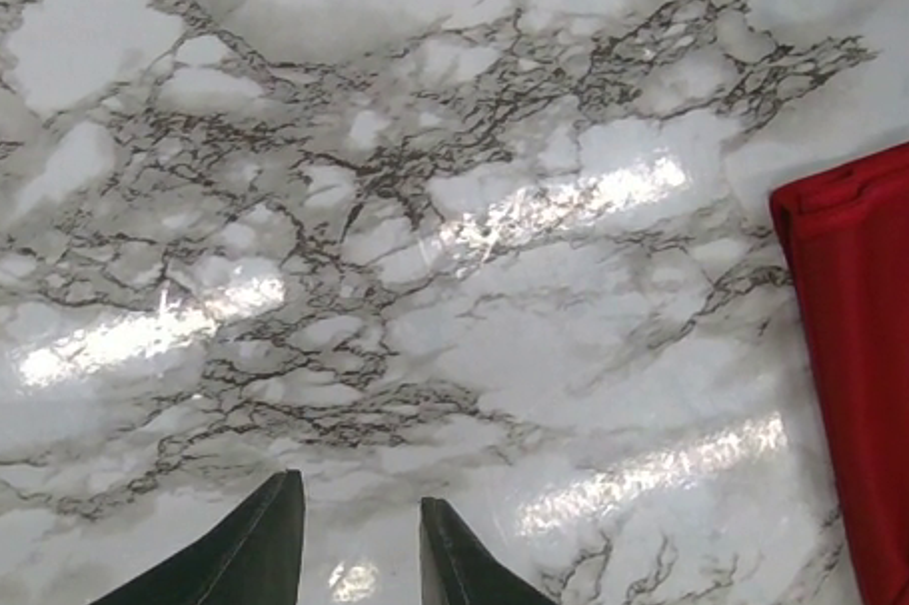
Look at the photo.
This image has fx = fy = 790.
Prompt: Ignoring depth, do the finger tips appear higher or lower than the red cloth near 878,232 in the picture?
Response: lower

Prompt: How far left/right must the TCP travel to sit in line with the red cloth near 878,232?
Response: 189 mm right

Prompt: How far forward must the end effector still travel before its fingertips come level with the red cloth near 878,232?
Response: 154 mm

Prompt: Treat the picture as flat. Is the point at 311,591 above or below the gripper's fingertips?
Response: below

